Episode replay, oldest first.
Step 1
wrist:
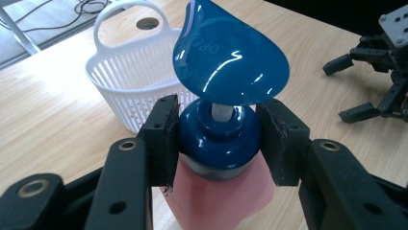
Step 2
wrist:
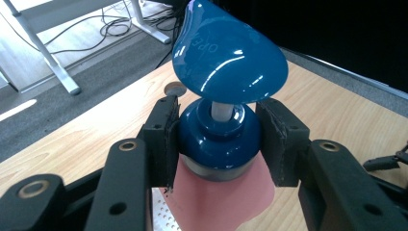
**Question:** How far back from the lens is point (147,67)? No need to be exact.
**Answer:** 151 cm

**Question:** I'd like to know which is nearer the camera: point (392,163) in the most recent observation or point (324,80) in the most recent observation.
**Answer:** point (392,163) in the most recent observation

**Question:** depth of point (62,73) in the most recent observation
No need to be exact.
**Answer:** 144 cm

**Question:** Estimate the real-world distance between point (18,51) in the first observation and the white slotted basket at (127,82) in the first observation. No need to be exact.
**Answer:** 165 cm

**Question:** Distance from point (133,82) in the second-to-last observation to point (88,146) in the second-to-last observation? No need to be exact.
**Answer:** 11 cm

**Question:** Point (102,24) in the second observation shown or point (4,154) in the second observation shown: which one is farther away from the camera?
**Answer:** point (102,24) in the second observation shown

